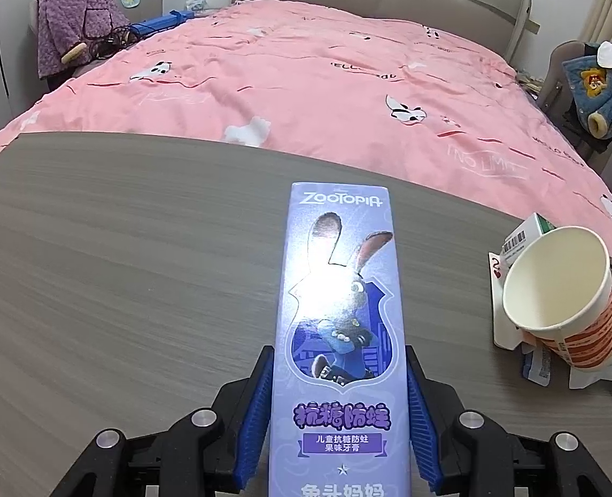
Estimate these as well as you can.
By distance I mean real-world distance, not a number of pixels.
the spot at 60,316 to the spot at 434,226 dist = 27.4 centimetres
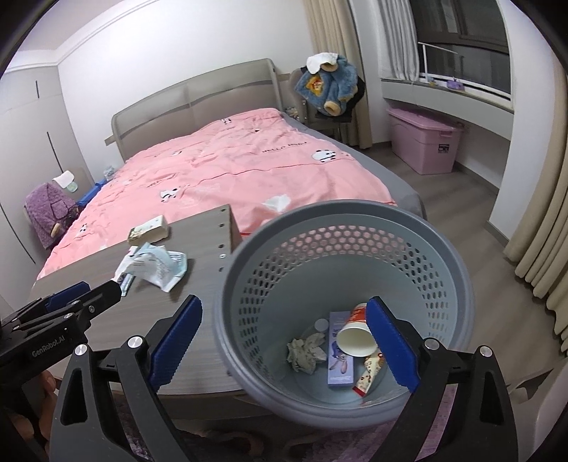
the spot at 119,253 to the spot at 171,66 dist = 236.7 centimetres
